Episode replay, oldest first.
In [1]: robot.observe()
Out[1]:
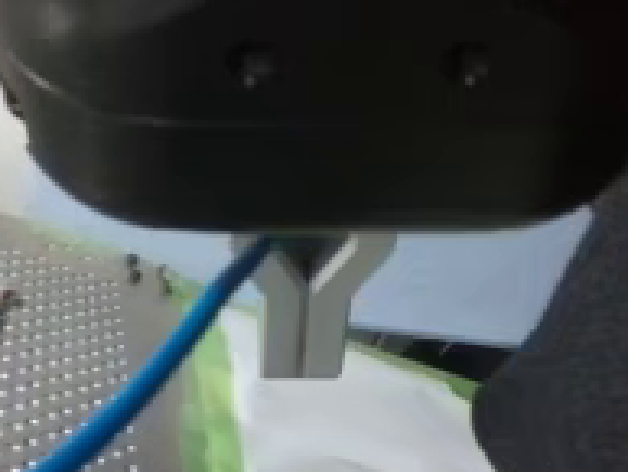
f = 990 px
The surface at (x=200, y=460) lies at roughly 59.9 centimeters from the camera.
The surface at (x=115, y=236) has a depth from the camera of 87.9 centimeters.
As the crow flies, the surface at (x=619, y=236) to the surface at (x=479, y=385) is 20.5 centimeters.
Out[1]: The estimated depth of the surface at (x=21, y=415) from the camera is 55.4 centimeters.
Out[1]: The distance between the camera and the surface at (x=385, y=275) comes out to 97.4 centimeters.
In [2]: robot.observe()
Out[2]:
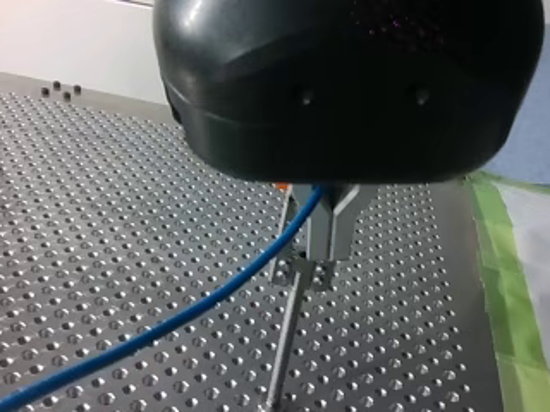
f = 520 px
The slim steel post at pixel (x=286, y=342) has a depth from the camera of 29.7 centimeters.
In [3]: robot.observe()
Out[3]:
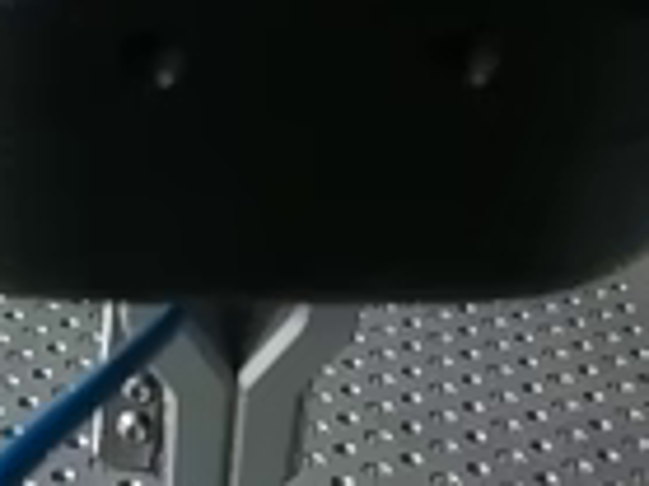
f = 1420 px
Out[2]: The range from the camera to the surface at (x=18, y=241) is 44.0 centimeters.
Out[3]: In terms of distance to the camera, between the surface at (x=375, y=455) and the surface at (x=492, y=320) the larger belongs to the surface at (x=492, y=320).
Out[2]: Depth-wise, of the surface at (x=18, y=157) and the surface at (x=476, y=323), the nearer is the surface at (x=476, y=323).
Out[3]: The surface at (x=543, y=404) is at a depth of 48.2 centimeters.
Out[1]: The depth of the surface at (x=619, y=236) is 83.3 centimeters.
